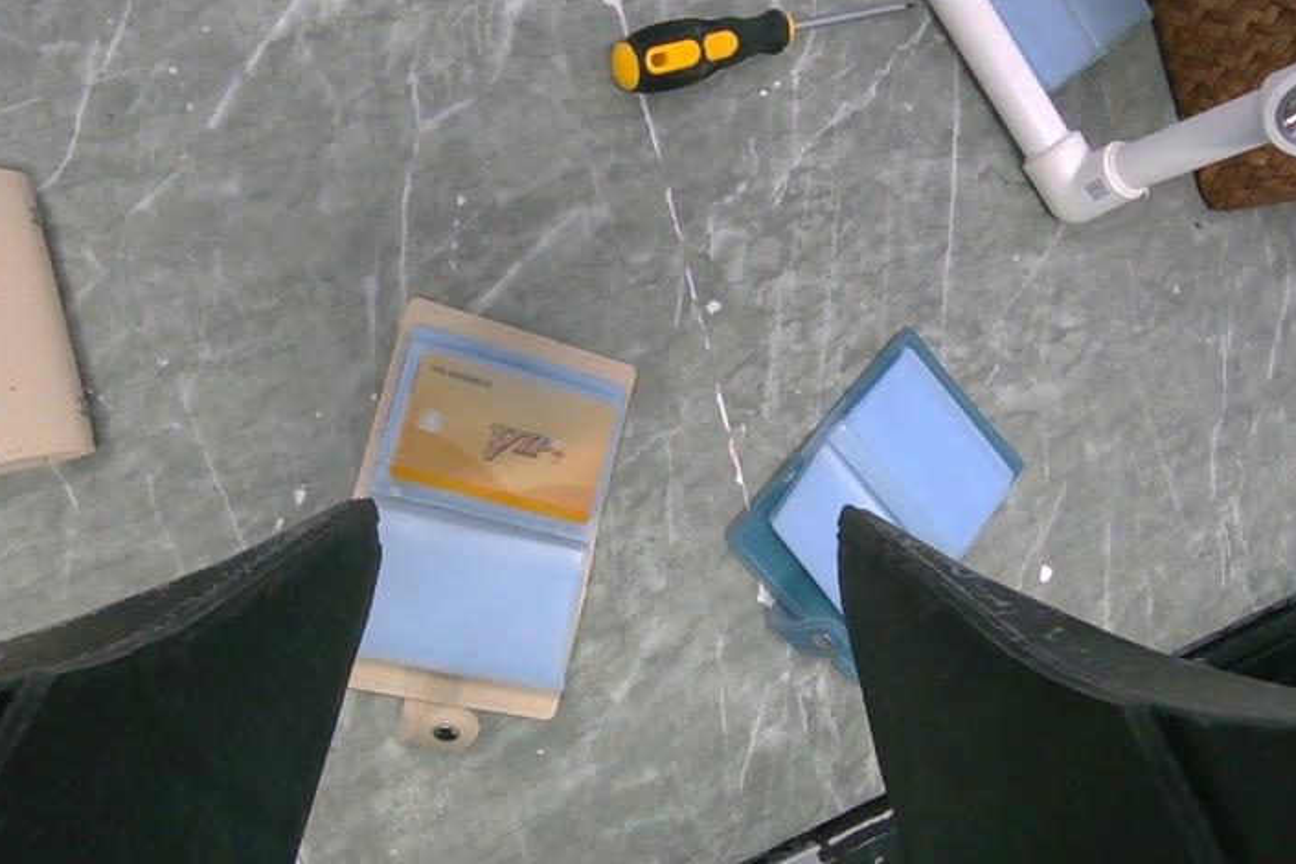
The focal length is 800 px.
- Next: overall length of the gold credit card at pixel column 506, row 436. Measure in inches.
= 3.4
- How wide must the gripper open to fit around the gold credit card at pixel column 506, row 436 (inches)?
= 2.1
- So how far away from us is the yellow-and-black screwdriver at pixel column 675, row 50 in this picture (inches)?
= 14.4
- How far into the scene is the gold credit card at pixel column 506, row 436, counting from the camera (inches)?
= 13.3
